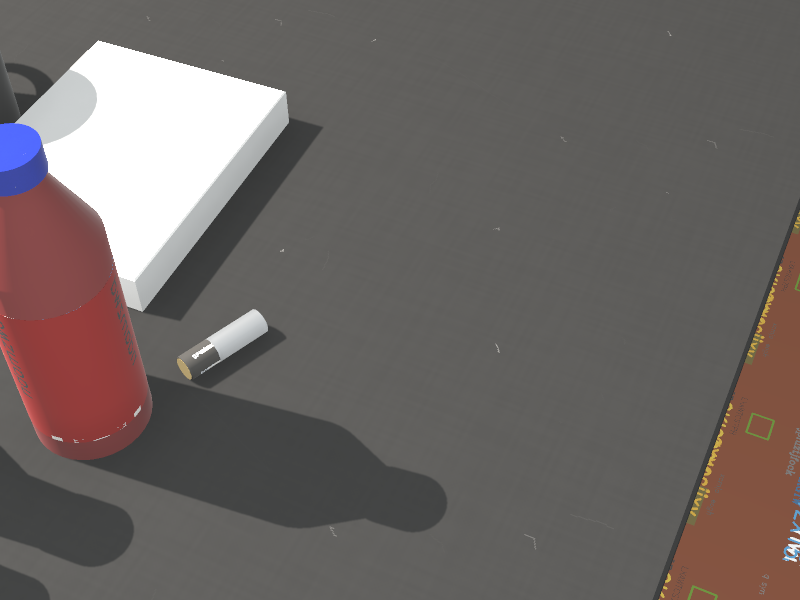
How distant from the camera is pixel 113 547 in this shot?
1.807 ft

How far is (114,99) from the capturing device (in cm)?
73.3

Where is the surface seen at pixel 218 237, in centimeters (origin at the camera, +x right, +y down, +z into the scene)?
(-10.6, -3.7, 68.7)

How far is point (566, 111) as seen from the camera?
2.496ft

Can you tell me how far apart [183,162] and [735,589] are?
36.87 inches

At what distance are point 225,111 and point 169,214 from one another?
0.308 feet

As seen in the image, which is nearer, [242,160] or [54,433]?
[54,433]

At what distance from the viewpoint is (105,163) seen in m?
0.693

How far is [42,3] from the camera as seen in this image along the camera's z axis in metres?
0.849

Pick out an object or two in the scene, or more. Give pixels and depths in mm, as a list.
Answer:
- bottle (64, 311): 506 mm
- battery (222, 344): 616 mm

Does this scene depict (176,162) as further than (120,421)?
Yes

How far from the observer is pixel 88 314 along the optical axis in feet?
1.693

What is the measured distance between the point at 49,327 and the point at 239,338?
13.0 cm

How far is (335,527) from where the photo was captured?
0.557 metres

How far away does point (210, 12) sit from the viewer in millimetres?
839

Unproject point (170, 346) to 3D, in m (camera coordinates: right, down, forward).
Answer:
(-0.124, 0.025, 0.632)

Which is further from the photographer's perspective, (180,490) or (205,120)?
(205,120)

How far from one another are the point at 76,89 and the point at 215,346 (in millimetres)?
228
